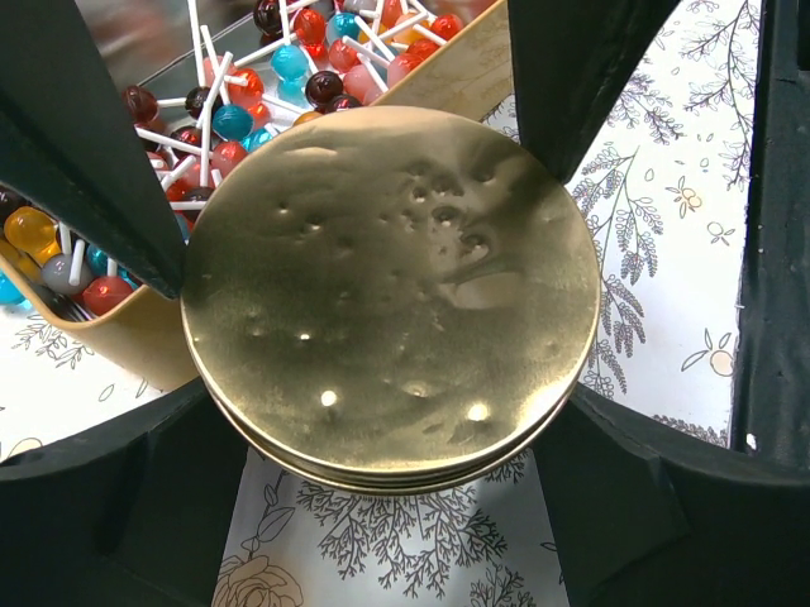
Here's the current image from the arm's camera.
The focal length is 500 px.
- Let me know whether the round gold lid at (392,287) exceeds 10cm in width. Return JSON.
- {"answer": false}
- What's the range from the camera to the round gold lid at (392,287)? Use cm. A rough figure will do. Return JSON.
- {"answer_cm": 9}
